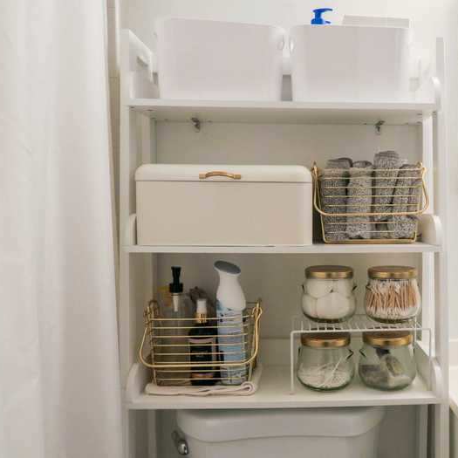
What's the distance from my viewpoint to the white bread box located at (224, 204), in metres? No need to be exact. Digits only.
1.39

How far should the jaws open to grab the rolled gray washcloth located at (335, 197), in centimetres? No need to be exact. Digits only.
5

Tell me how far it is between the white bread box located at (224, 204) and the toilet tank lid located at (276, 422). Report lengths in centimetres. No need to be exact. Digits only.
46

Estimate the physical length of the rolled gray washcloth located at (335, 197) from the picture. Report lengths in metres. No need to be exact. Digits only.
0.17

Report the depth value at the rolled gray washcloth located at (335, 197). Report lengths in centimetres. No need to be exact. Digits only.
145

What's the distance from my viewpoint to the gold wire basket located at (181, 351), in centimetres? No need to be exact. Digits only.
151

